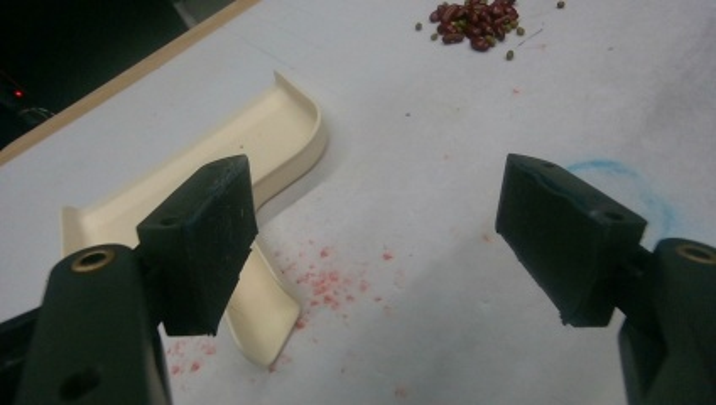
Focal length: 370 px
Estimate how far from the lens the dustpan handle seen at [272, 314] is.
~169 millimetres
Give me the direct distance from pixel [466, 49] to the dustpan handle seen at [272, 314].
~207 millimetres
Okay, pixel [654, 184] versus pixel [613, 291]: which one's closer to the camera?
pixel [613, 291]
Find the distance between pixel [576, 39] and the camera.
~222 millimetres
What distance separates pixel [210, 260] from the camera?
~77 millimetres
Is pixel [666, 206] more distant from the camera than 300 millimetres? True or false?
false
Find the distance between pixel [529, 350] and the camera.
~132 millimetres
